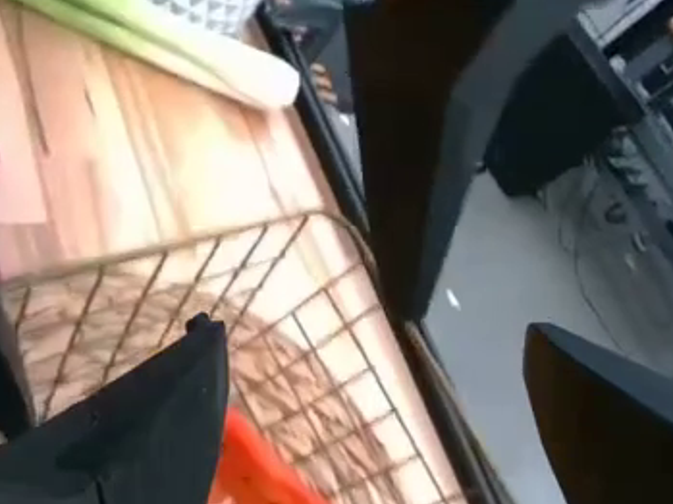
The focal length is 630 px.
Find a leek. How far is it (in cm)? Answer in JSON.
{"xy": [149, 24], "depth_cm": 48.1}
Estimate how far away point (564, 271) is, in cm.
253.3
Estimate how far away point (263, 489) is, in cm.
30.3
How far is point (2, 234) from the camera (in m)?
0.361
